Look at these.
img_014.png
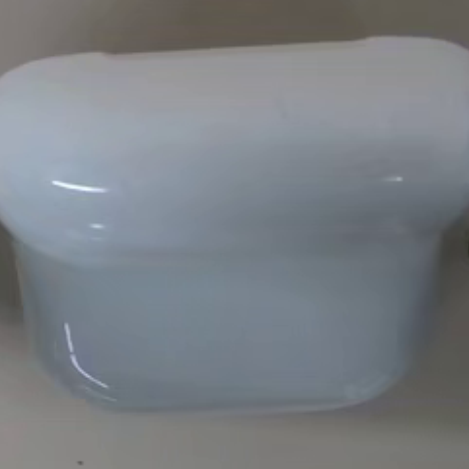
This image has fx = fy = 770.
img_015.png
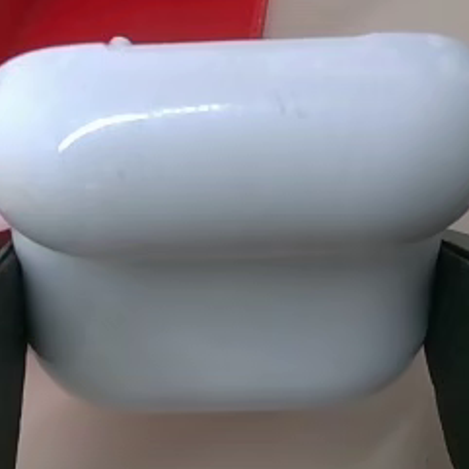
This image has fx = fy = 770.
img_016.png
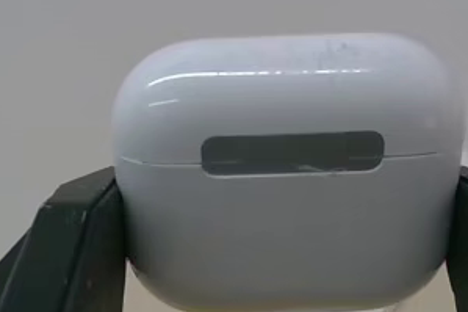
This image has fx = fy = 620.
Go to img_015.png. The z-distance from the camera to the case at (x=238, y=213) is 2.8 inches.
